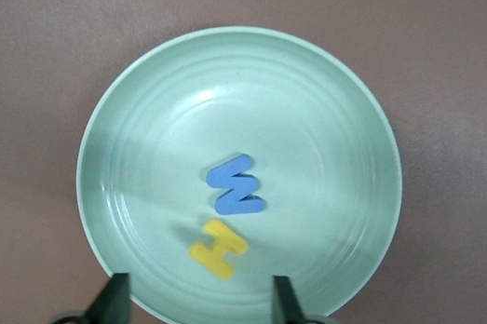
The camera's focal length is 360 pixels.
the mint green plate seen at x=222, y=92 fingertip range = 12.7 cm
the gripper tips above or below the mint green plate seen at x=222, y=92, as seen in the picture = below
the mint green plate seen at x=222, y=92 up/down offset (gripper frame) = up: 10.3 cm
